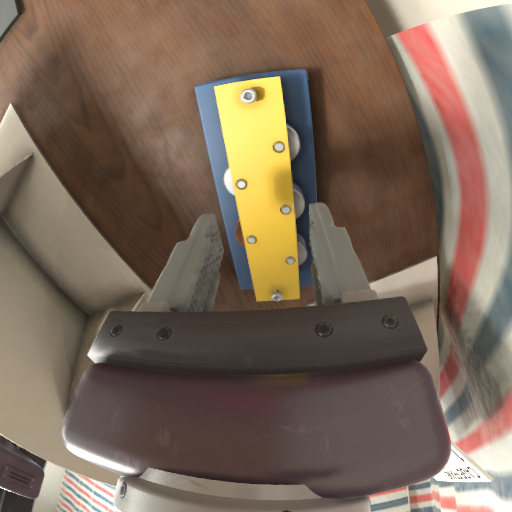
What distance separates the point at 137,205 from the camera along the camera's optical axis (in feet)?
0.852

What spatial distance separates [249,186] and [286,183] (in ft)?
0.095

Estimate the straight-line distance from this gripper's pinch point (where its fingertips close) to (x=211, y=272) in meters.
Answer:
0.043

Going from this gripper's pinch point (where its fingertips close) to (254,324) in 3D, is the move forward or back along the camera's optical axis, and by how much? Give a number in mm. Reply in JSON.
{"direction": "back", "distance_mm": 88}

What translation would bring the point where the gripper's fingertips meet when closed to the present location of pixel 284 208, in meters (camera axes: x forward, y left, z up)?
(0.047, -0.018, 0.021)

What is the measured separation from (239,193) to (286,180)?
38mm

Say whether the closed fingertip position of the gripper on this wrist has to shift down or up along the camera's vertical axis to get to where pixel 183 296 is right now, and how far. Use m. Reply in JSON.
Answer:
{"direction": "down", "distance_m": 0.032}

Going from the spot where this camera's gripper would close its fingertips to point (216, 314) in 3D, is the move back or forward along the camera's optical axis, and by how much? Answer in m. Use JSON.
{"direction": "back", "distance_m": 0.083}

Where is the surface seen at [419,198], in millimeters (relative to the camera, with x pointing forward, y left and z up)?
(230, -177, 62)

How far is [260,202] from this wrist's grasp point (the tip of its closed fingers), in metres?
0.054

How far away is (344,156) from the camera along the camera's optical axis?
0.215 metres

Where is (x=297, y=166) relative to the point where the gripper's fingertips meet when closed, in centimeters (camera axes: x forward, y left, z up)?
(5.2, -3.0, 5.9)

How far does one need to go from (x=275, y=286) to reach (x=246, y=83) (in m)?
0.186

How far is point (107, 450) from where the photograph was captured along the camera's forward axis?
0.037 meters

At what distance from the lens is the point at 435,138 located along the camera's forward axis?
0.736ft

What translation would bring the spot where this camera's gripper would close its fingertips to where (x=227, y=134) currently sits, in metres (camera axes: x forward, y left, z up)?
(0.016, 0.025, 0.071)

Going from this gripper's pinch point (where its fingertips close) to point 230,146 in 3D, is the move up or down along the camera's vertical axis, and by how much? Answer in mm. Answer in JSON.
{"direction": "up", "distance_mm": 64}

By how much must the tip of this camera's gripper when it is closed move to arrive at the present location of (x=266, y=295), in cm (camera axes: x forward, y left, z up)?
(10.9, -0.6, -5.8)

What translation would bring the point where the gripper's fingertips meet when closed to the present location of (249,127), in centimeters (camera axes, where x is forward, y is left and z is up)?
(1.2, 0.9, 7.5)

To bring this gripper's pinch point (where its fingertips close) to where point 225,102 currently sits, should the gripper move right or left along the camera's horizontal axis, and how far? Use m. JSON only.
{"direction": "left", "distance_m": 0.026}
